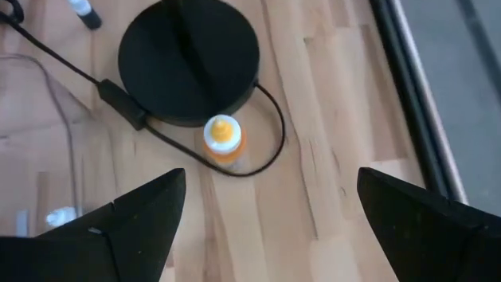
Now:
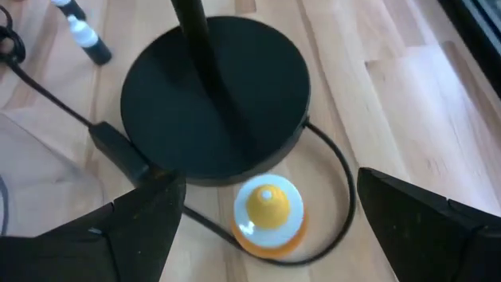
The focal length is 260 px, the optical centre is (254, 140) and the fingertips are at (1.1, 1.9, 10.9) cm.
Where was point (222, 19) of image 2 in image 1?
out of view
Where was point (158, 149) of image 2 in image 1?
[150, 100]
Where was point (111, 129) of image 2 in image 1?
[114, 85]
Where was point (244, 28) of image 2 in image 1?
[210, 5]
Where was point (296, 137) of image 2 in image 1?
[249, 94]
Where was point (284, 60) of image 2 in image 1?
[241, 34]
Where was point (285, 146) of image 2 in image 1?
[240, 99]
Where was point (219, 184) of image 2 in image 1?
[194, 125]
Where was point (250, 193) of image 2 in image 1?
[211, 123]
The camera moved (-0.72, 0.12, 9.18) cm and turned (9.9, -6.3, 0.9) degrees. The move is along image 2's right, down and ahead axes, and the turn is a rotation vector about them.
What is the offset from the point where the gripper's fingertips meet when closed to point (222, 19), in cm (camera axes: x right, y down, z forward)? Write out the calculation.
In image 1: out of view, so can't triangulate
Depth ≈ 24.0 cm
Right of the camera = (x − centre x) × depth / focal length = (222 − 254) × 24.0 / 260 = -3.0 cm
Down from the camera = (y − centre y) × depth / focal length = (19 − 140) × 24.0 / 260 = -11.2 cm
Offset = (right, down, depth) − fingertips = (-3.0, -11.2, 24.0) − (1.1, 1.9, 10.9) = (-4.1, -13.1, 13.1) cm
Between the fingers? no
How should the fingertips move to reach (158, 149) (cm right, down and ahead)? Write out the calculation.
In image 1: (150, 100)
Lens distortion: small, but the point shifts too little to triangulate reliably
Depth ≈ 19.2 cm
Right of the camera = (x − centre x) × depth / focal length = (158 − 254) × 19.2 / 260 = -7.1 cm
Down from the camera = (y − centre y) × depth / focal length = (149 − 140) × 19.2 / 260 = 0.7 cm
Offset = (right, down, depth) − fingertips = (-7.1, 0.7, 19.2) − (1.1, 1.9, 10.9) = (-8.2, -1.2, 8.3) cm
Between the fingers? no
